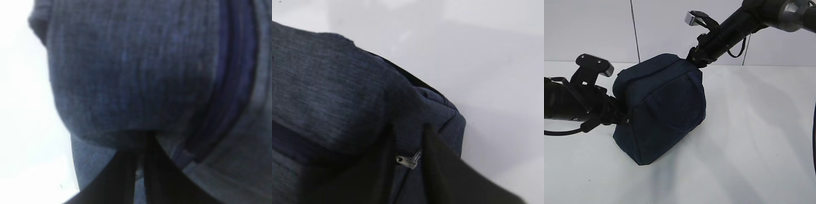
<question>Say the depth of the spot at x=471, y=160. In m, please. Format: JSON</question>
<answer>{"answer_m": 0.237}</answer>
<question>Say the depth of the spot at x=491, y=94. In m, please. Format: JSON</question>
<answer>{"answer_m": 0.252}</answer>
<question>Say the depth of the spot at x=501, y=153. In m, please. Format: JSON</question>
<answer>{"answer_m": 0.229}</answer>
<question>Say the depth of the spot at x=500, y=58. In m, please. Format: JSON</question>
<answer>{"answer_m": 0.263}</answer>
